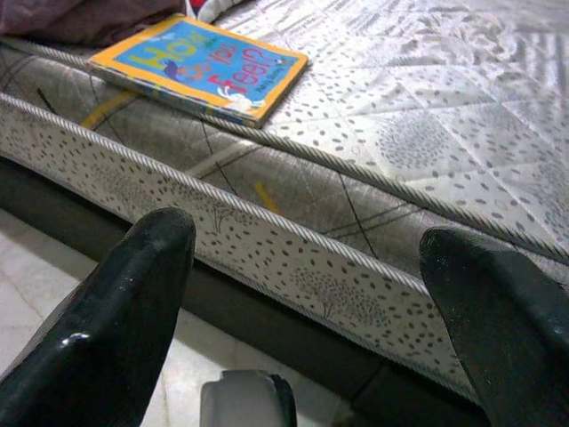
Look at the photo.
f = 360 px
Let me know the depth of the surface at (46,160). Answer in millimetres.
about 491mm
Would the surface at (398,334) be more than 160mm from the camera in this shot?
yes
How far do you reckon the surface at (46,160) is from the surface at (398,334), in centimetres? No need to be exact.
about 50cm
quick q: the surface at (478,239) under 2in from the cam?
no
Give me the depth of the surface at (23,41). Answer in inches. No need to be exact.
about 16in
